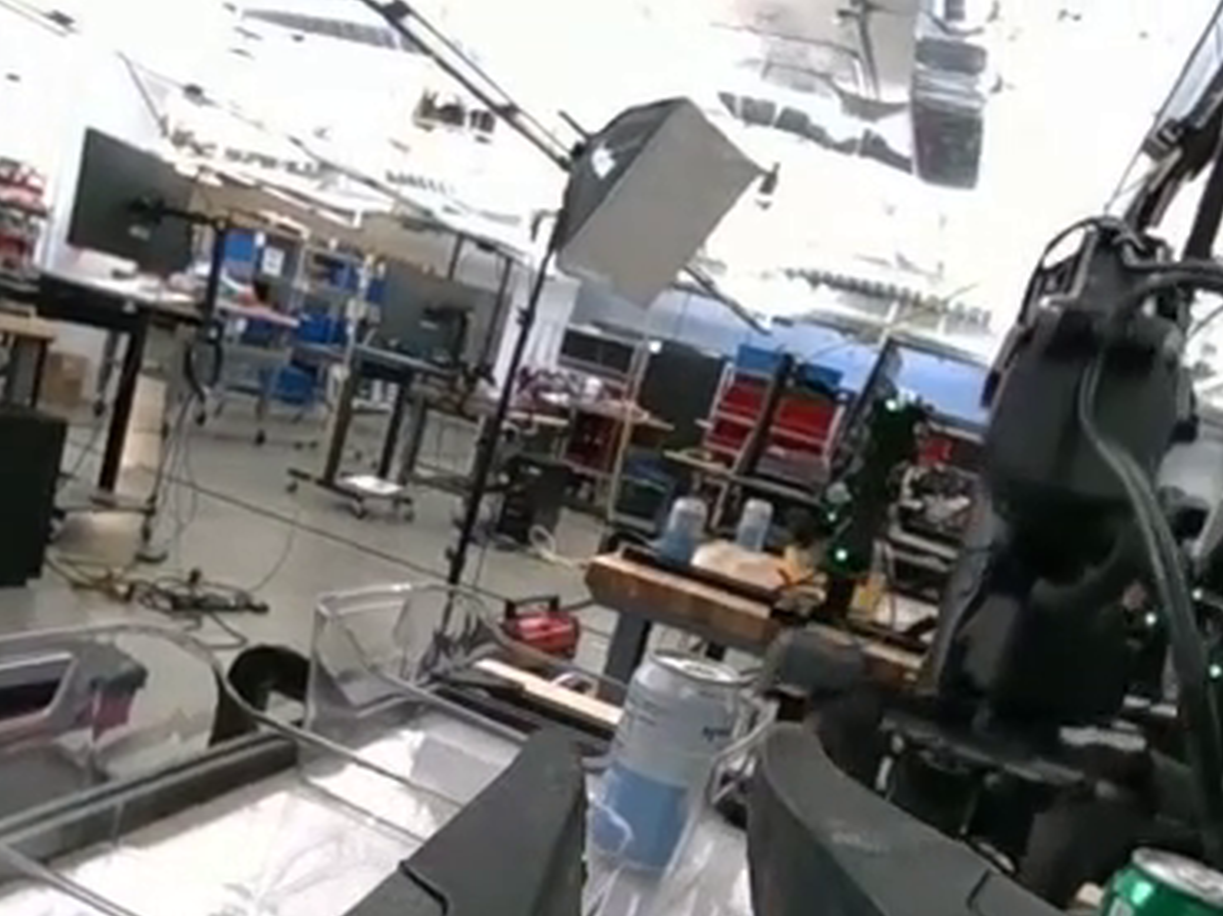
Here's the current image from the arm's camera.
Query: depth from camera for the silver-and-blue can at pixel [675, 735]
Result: About 554mm.
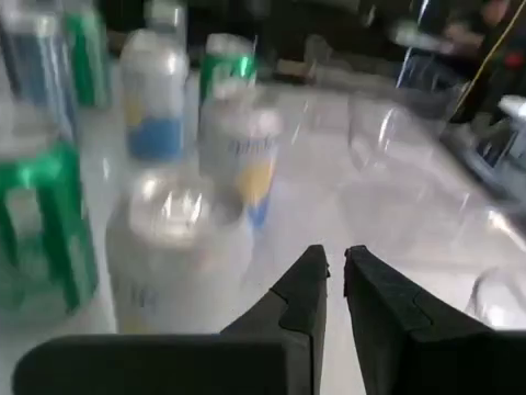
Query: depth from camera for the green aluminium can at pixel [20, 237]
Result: About 184mm.
